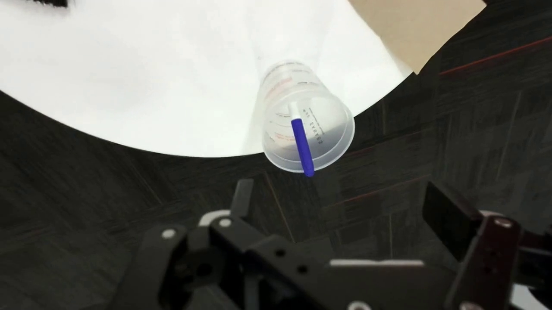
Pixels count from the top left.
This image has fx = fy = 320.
1. Please check if the cup's width goes beyond 0.2 m.
no
2. How much length does the cup have? (in m) No need to be exact. Leave out the unit.
0.12
3. what depth is the cup at
(in m) No need to be exact. Leave out the unit.
0.33
